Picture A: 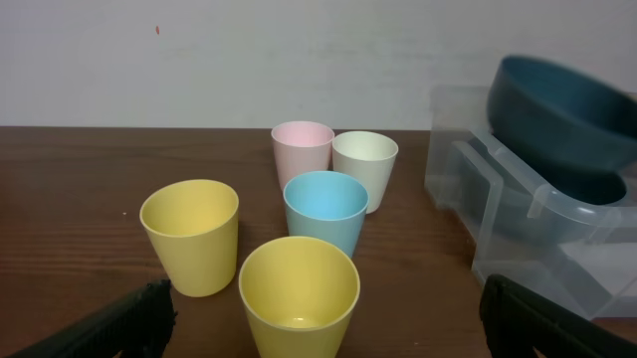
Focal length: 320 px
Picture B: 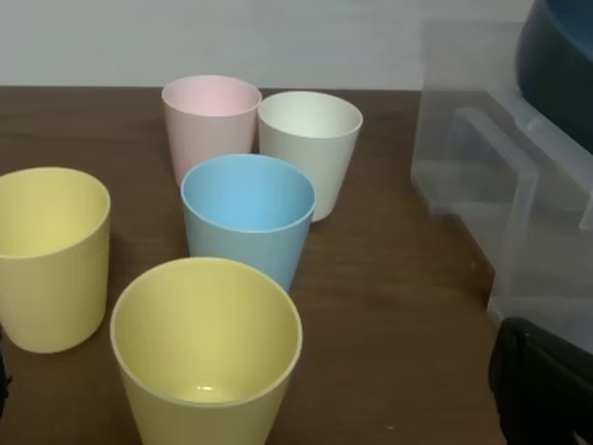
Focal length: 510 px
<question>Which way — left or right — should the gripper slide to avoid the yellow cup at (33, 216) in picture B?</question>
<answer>Right</answer>
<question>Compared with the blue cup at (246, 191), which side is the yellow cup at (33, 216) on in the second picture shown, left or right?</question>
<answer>Left</answer>
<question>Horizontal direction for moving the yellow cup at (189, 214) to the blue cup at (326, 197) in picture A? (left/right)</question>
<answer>Right</answer>
